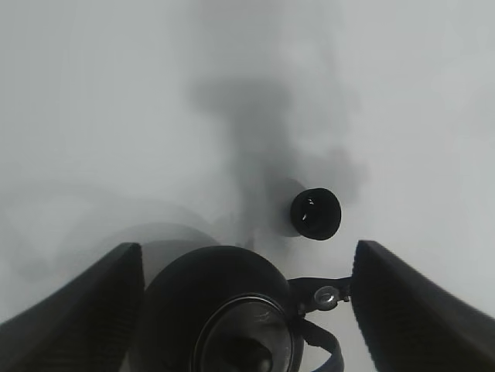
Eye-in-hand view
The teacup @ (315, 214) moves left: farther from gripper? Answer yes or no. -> no
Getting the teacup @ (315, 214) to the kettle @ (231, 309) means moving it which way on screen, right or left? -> left
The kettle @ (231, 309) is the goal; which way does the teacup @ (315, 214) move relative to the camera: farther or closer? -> closer
